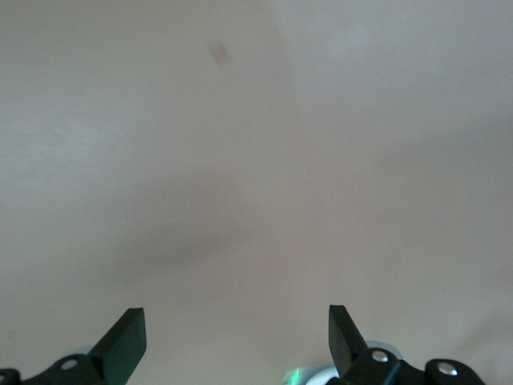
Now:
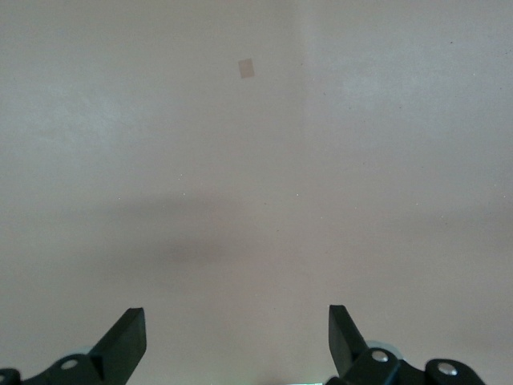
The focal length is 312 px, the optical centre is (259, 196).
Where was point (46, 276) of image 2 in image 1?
[69, 316]
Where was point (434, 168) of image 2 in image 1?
[445, 122]
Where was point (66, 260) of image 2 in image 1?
[85, 296]
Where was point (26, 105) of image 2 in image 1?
[1, 149]
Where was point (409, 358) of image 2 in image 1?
[451, 318]
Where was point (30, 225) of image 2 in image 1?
[39, 270]
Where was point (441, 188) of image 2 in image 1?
[456, 142]
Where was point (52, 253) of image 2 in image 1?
[70, 293]
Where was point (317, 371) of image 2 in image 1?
hidden
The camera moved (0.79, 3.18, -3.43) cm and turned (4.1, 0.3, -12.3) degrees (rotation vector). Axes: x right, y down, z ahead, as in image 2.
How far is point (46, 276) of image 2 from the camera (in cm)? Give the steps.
Match in image 1: (69, 316)
Lens distortion: small
With the camera's turn undone = (69, 316) rotated by (-4.1, -0.3, 12.3) degrees = (38, 297)
Disparity in y = 297 - 276 = 21 px
Pixels from centre = 297 - 196 = 101 px
Depth = (focal length * move down - pixels from centre * move ahead) / disparity = (312 * 3.18 - 101 * (-3.43)) / 21 = (992.16 - (-346.43)) / 21 = 1338.59 / 21 = 63.7 cm
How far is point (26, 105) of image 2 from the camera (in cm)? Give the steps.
Match in image 1: (1, 149)
Lens distortion: small
With the camera's turn undone = (1, 149) rotated by (-4.1, -0.3, 12.3) degrees = (15, 118)
Disparity in y = 118 - 105 = 13 px
Pixels from centre = 118 - 196 = -78 px
Depth = (focal length * move down - pixels from centre * move ahead) / disparity = (312 * 3.18 - (-78) * (-3.43)) / 13 = (992.16 - 267.54) / 13 = 724.62 / 13 = 55.7 cm
